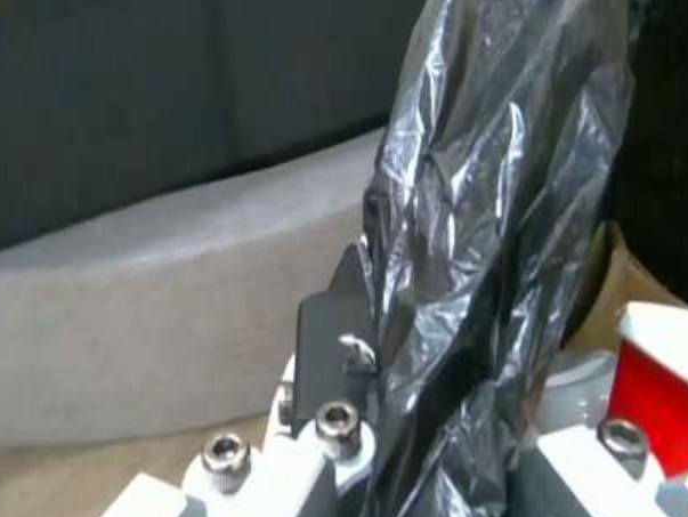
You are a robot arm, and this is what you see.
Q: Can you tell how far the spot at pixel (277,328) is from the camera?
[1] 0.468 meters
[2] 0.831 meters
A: 1
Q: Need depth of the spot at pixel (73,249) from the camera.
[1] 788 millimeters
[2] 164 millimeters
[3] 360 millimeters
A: 3
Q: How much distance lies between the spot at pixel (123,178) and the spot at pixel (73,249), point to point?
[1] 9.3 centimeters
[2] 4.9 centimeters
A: 2
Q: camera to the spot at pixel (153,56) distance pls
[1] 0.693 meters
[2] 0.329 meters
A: 2
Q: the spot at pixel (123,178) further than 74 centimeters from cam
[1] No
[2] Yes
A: 1
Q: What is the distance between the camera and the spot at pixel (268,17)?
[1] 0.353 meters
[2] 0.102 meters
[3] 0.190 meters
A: 1
